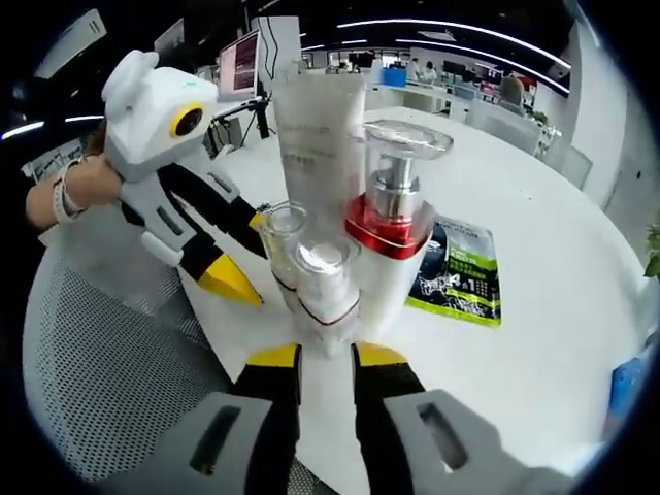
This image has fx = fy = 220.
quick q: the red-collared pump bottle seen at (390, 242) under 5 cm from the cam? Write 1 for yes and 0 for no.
0
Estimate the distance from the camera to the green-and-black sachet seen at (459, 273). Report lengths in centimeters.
~21.5 cm
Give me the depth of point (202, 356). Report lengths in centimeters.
~17.2 cm
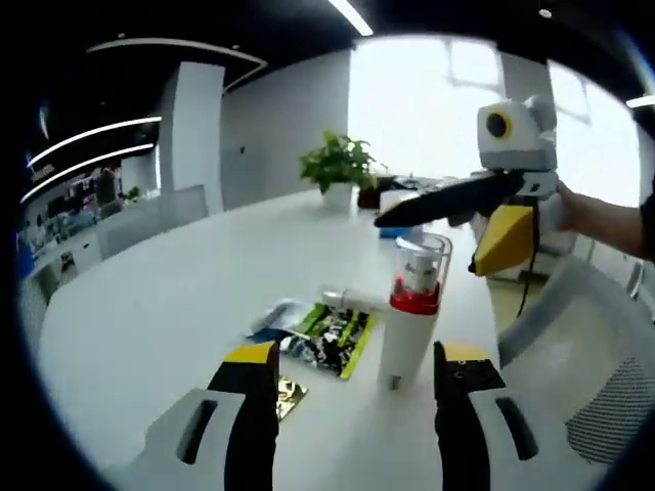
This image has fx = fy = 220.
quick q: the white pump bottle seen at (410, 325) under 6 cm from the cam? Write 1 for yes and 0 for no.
0
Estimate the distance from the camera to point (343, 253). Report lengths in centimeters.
~53.1 cm
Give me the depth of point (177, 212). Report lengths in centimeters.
~132.1 cm
